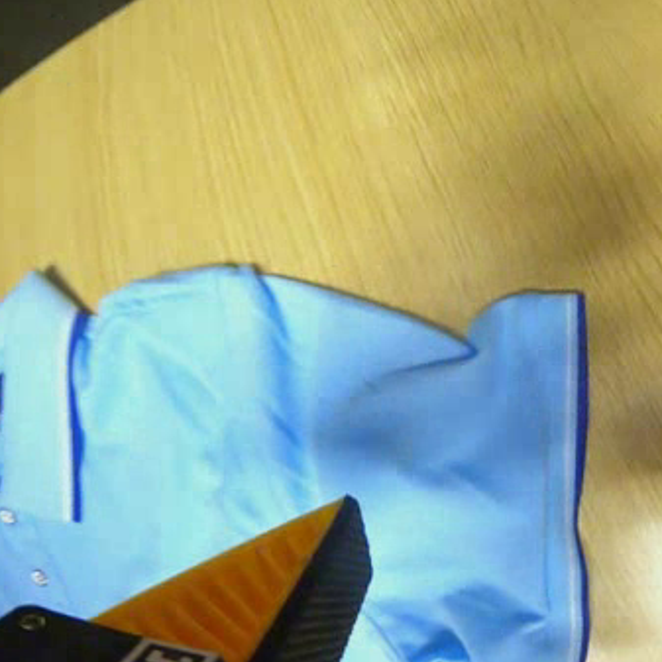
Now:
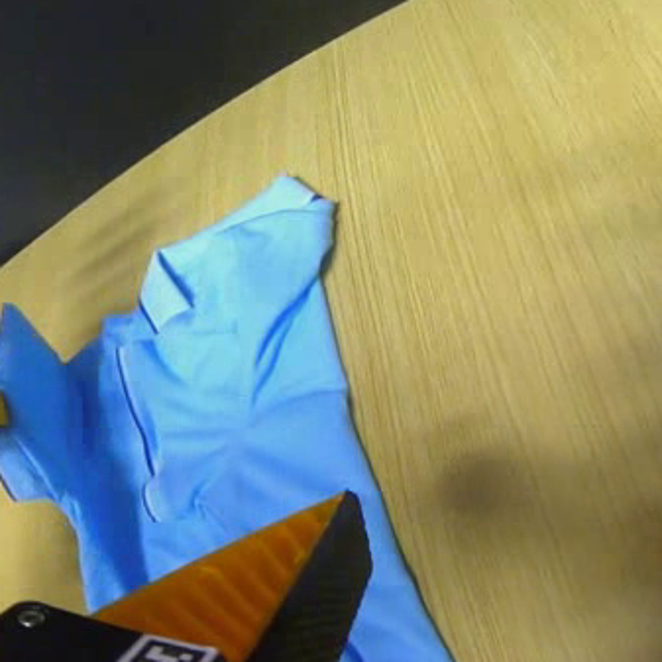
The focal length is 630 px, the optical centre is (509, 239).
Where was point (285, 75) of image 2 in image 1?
[42, 78]
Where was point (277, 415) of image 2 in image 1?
hidden
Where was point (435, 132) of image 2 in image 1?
[235, 212]
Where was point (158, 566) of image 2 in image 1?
out of view
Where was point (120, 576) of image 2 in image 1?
out of view
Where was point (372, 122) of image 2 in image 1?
[145, 179]
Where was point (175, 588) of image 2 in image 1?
on the gripper
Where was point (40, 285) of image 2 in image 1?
out of view
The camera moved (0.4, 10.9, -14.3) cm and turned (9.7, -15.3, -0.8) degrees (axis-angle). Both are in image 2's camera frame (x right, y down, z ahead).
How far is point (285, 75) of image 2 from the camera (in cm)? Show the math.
Match in image 1: (42, 78)
Lens distortion: too large to triangulate
Estimated depth: about 52.9 cm
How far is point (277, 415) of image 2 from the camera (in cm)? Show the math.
Match in image 1: hidden, so can't triangulate
Estimated depth: about 32.1 cm
